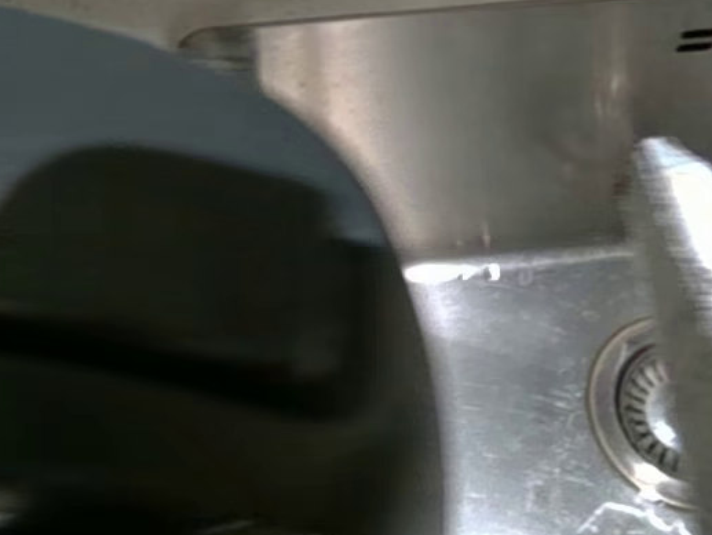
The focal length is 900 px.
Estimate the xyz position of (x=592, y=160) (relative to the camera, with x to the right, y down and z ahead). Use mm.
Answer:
(122, -55, 465)

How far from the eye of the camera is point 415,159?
0.445 meters

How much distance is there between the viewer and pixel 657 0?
1.231ft

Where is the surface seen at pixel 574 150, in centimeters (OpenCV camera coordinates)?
(11.0, -5.9, 45.6)

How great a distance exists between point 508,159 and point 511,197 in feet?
0.116

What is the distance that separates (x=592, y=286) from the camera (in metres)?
0.539

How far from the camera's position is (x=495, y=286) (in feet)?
1.761

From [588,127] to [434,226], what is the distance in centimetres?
10.4

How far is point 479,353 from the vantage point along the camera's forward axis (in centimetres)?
52.0

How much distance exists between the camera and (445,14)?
36.9 cm

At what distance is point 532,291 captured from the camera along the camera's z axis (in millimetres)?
536

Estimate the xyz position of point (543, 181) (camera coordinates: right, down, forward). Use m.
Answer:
(0.098, -0.045, 0.476)

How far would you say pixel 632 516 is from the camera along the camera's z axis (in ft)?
1.588

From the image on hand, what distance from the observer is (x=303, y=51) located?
0.378 m
